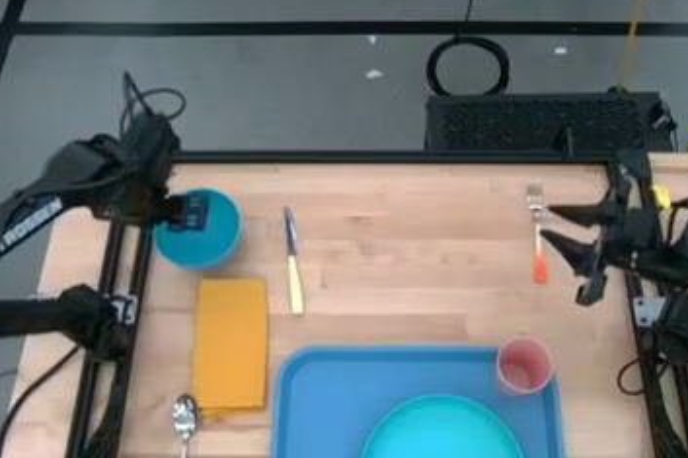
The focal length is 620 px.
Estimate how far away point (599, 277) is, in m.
0.80
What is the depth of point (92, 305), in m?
0.90
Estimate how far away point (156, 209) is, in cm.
92.6
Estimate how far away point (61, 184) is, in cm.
74.9
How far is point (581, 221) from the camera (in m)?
0.87
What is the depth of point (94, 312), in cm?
90.4
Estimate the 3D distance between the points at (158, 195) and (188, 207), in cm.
4.5
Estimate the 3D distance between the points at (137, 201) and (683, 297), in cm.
80.9
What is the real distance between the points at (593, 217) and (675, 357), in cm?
27.4
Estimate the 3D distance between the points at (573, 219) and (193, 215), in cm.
55.4
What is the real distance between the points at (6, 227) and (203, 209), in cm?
28.7
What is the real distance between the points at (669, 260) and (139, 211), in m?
0.73
